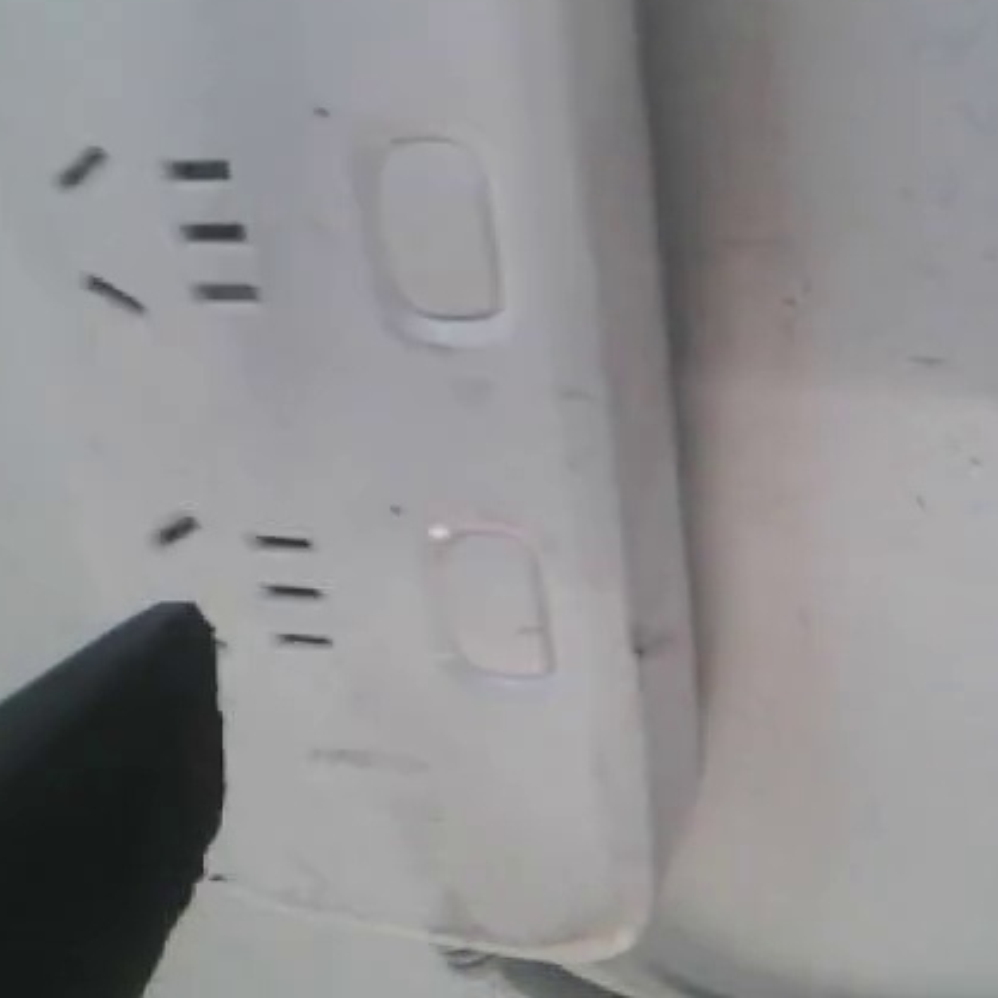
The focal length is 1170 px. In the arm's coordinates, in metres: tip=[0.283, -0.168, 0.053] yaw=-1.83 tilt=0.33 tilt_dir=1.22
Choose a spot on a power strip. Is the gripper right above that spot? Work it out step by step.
Power strip: pixel (288, 118)
Spot straight below the gripper: (751, 540)
Gap right in the image: about -0.041 m
Gap up in the image: about 0.054 m
Image right, in the arm's axes = (cos(yaw), sin(yaw)) = (cos(-1.83), sin(-1.83)) = (-0.256, -0.967)
Image up, in the arm's axes = (-sin(yaw), cos(yaw)) = (0.967, -0.256)
Move = gap right * image right + gap up * image up = -0.041 * (-0.256, -0.967) + 0.054 * (0.967, -0.256) = (0.063, 0.026) m
Goal = tip + move = (0.283, -0.168) + (0.063, 0.026) = (0.346, -0.142) m
Distance to move = sqrt(0.063^2 + 0.026^2) = 0.068 m
Lined up (within 0.02 m)? 0.068 >= 0.02, so no
